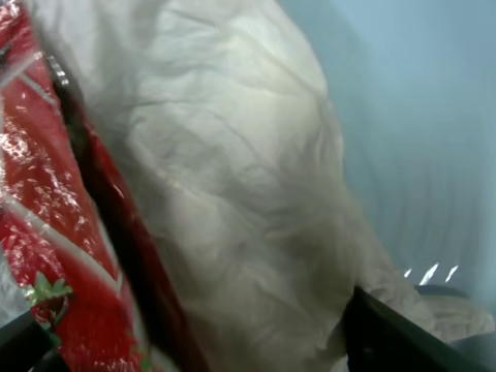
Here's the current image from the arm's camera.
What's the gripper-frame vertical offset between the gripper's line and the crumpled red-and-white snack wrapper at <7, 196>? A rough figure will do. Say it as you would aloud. Up by four centimetres.
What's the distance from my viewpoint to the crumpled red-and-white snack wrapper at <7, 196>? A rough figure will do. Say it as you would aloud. Seven centimetres.
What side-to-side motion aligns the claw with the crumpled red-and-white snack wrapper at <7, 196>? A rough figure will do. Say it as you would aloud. Left by four centimetres.
